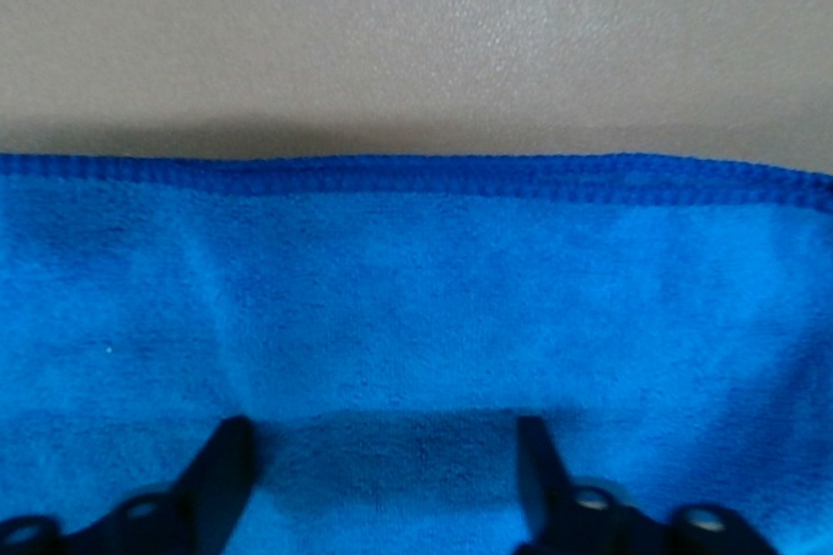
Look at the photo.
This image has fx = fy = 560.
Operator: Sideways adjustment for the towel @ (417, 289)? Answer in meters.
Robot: 0.010 right
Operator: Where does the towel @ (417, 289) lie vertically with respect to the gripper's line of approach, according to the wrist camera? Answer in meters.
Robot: 0.048 up
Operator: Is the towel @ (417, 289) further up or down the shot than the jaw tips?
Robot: up
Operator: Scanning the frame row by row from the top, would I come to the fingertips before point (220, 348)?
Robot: no
